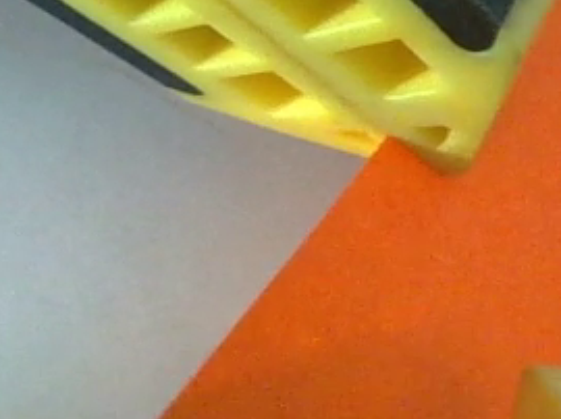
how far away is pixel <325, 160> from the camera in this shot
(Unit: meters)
Estimated at 0.153 m.
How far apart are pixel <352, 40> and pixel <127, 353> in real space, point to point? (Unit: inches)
About 3.1 in, straight-line.
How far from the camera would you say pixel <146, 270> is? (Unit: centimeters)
14.5 cm, roughly.
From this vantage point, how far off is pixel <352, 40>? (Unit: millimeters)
It's 81 mm away.
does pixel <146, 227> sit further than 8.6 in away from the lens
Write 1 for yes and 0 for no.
0
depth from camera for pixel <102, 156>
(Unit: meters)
Roughly 0.149 m from the viewpoint.
